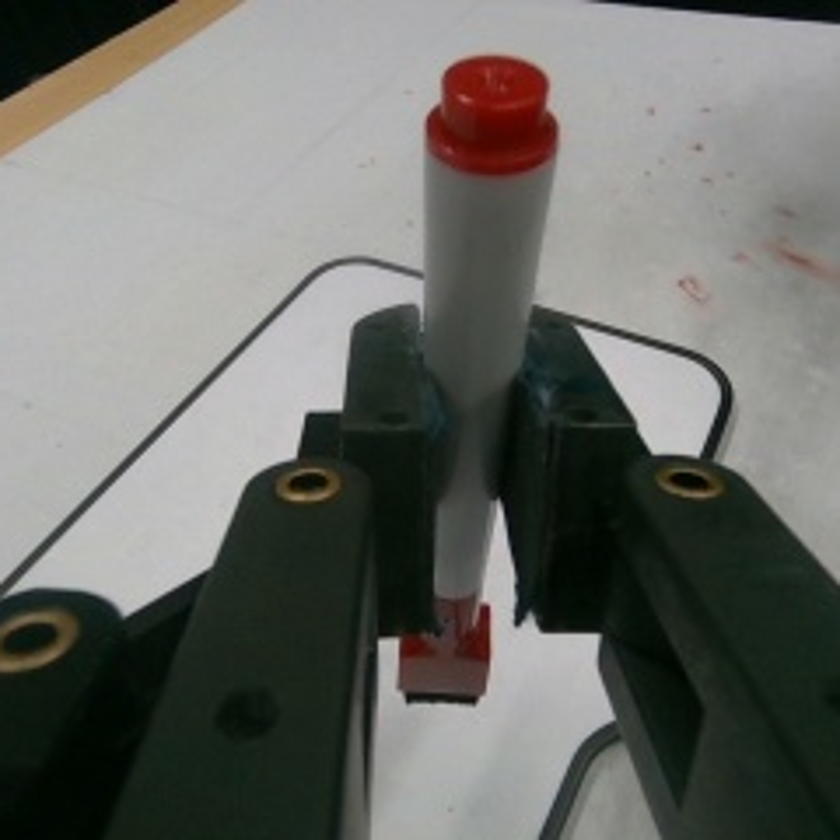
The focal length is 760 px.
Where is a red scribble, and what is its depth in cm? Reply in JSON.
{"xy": [691, 288], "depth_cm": 28.0}
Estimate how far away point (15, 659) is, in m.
0.06
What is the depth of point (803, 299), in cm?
27.2
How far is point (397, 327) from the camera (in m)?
0.11
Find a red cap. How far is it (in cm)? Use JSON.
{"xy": [491, 124], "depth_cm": 6.9}
